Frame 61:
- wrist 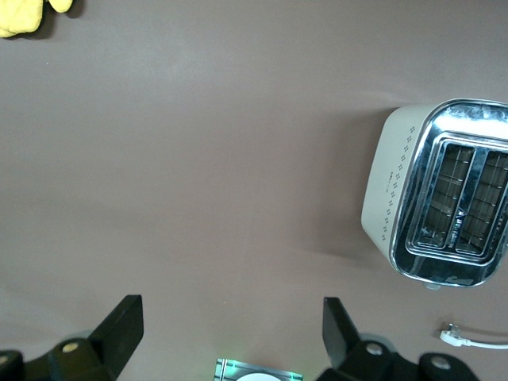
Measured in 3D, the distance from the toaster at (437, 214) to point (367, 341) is 38.5 centimetres.
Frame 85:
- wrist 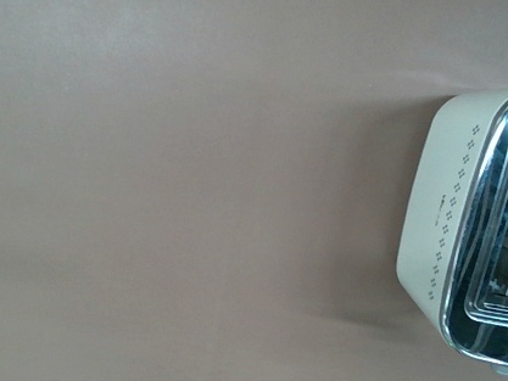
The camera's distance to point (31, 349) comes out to 63.1 centimetres.
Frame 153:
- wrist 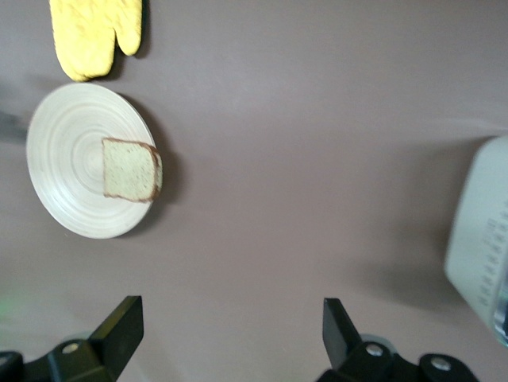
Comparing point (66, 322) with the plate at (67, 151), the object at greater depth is point (66, 322).
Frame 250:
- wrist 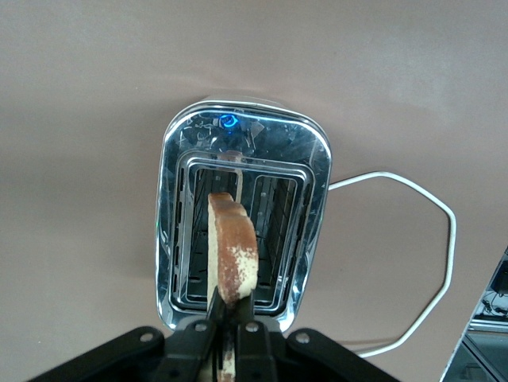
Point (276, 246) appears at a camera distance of 31.8 centimetres.
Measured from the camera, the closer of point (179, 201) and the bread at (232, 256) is the bread at (232, 256).
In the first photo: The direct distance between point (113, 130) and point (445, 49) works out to 61.9 centimetres.
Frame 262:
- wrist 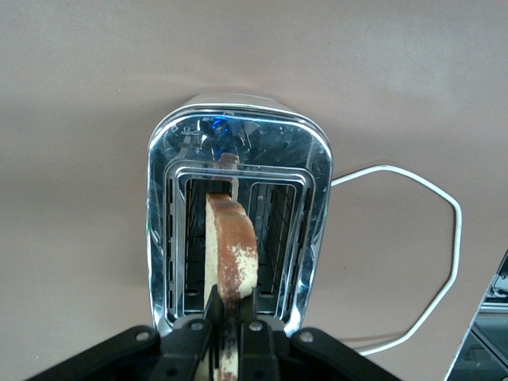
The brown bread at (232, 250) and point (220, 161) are 11.0 centimetres apart.
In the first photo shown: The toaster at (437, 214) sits 42.6 centimetres from the camera.
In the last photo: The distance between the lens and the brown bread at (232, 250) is 14.3 centimetres.
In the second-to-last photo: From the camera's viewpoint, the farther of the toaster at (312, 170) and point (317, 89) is point (317, 89).
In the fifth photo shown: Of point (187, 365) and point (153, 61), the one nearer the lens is point (187, 365).
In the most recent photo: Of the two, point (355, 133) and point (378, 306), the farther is point (378, 306).
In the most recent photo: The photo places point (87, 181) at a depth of 41.8 centimetres.
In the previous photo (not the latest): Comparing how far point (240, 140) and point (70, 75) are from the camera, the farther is point (70, 75).
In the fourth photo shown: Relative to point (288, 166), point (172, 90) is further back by 14.1 centimetres.
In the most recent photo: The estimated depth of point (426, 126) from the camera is 43.6 centimetres.
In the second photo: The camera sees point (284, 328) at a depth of 61.5 centimetres.
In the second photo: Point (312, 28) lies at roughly 56.1 centimetres from the camera.
